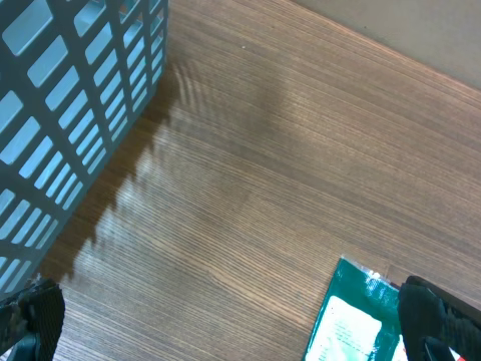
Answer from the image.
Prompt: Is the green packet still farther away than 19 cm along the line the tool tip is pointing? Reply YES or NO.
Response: NO

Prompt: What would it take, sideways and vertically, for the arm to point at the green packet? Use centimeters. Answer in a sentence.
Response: The offset is 11.4 cm right and 18.7 cm down.

